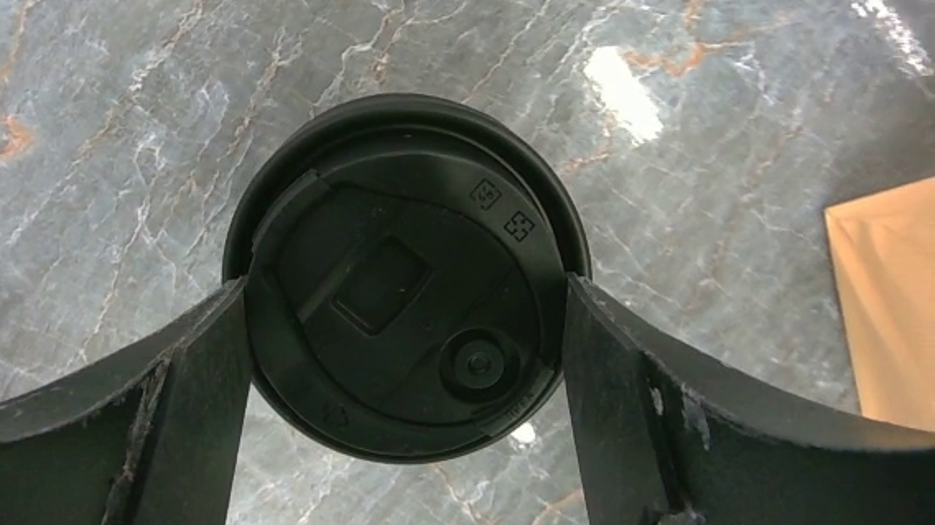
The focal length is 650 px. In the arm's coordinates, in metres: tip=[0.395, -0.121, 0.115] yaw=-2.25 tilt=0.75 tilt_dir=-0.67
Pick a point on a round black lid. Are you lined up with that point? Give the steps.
Round black lid: at (405, 242)
Spot straight below the gripper: (410, 293)
Offset right in the image ≈ 0.000 m
Offset up in the image ≈ 0.013 m
Image right, in the arm's axes = (cos(yaw), sin(yaw)) = (cos(-2.25), sin(-2.25)) = (-0.628, -0.778)
Image up, in the arm's axes = (-sin(yaw), cos(yaw)) = (0.778, -0.628)
Move = offset right * image right + offset up * image up = 0.000 * (-0.628, -0.778) + 0.013 * (0.778, -0.628) = (0.010, -0.008) m
Goal = tip + move = (0.395, -0.121) + (0.010, -0.008) = (0.405, -0.129) m
Distance to move = sqrt(0.010^2 + (-0.008)^2) = 0.013 m
Lined up (within 0.02 m)? 0.013 < 0.02, so yes
